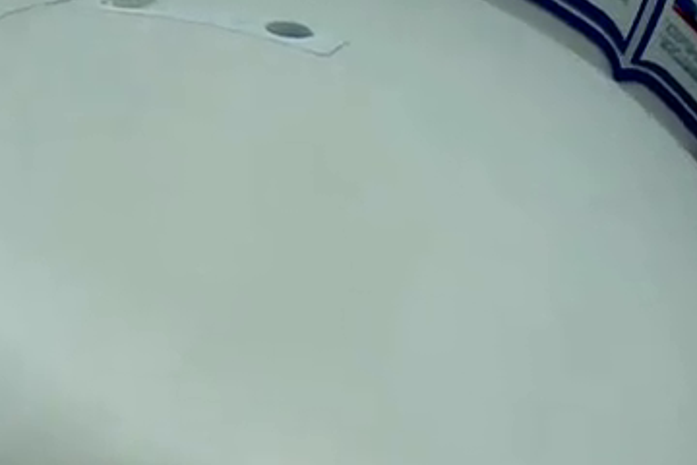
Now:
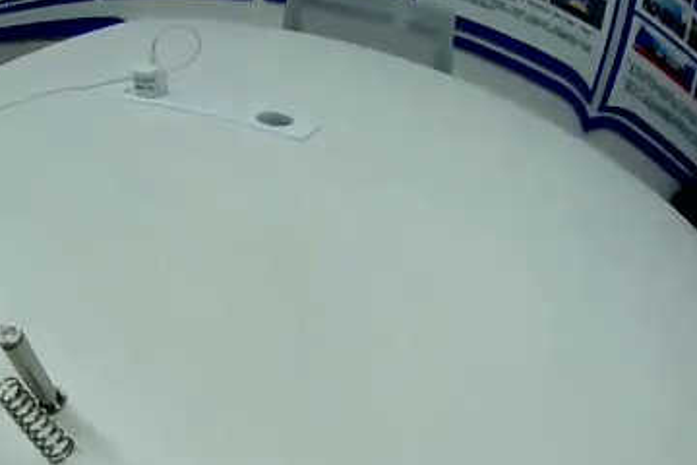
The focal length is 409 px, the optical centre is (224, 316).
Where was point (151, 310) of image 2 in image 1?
[106, 314]
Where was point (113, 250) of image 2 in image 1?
[58, 216]
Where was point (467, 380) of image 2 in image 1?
[540, 423]
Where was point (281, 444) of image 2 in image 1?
out of view
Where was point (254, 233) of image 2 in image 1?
[261, 185]
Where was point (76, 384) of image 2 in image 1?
[3, 434]
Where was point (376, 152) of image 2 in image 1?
[418, 77]
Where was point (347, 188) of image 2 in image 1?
[387, 123]
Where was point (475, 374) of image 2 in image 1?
[549, 414]
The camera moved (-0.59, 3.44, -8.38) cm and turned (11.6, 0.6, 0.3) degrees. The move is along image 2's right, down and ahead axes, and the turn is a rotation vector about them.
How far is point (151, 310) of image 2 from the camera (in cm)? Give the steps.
In image 1: (106, 314)
Lens distortion: small
Corrected for the turn = (106, 314) rotated by (-11.6, -0.6, -0.3) degrees = (99, 399)
Shift in y = 399 − 310 = 89 px
Pixels from centre = 399 − 316 = 83 px
Depth = (focal length × move down − pixels from centre × move ahead) ÷ shift = (409 × 3.44 − 83 × (-8.38)) ÷ 89 = (1406.96 − (-695.54)) ÷ 89 = 2102.5 ÷ 89 = 23.6 cm
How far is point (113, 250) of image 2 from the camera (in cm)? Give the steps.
In image 1: (58, 216)
Lens distortion: too large to triangulate
Depth by eye ≈ 27.1 cm
